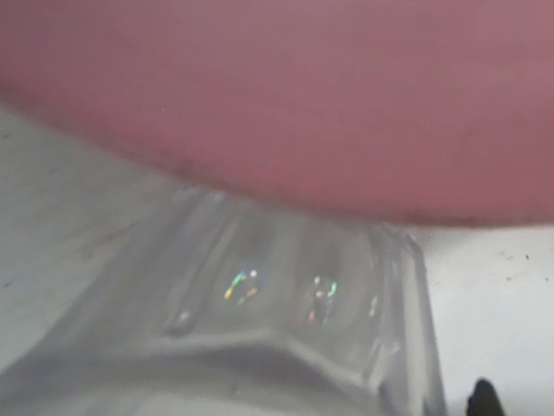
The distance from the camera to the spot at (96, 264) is 13.7 cm.
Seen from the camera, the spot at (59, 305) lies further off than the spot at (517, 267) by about 2.6 cm.
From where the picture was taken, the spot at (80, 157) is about 12.2 cm away.
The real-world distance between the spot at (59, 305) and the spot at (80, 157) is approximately 4.0 cm.
